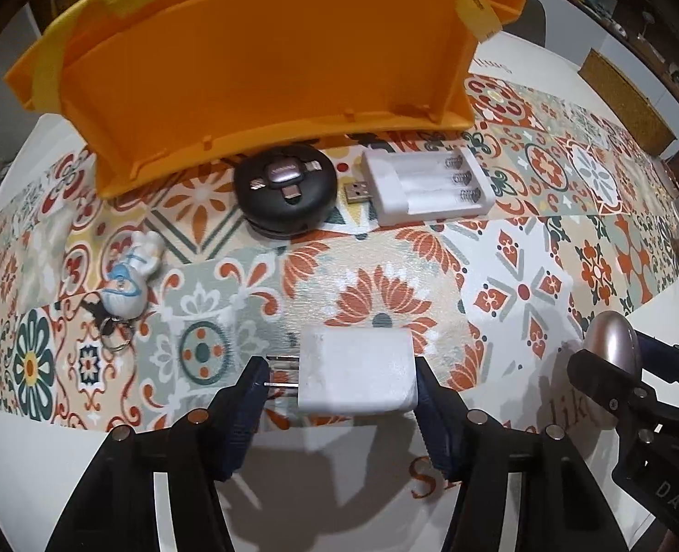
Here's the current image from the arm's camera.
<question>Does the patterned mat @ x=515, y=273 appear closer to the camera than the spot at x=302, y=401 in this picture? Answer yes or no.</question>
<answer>no</answer>
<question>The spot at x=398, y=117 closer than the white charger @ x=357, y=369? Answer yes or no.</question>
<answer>no</answer>
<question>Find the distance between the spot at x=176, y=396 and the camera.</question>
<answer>That's 119 millimetres.</answer>
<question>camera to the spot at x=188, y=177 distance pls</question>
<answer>Its depth is about 167 millimetres.</answer>
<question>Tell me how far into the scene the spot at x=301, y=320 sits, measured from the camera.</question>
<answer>Estimated at 135 millimetres.</answer>
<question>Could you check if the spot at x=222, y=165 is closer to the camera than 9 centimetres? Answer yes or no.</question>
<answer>no</answer>
